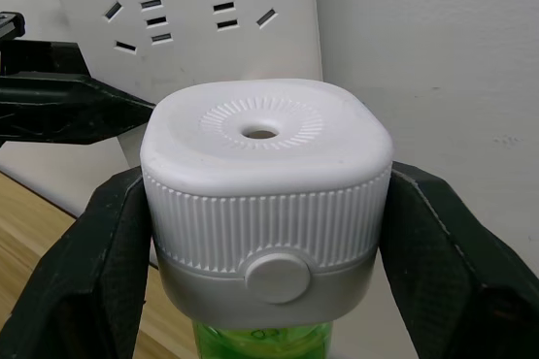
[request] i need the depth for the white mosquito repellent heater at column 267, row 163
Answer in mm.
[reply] 72
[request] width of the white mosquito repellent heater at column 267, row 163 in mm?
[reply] 49
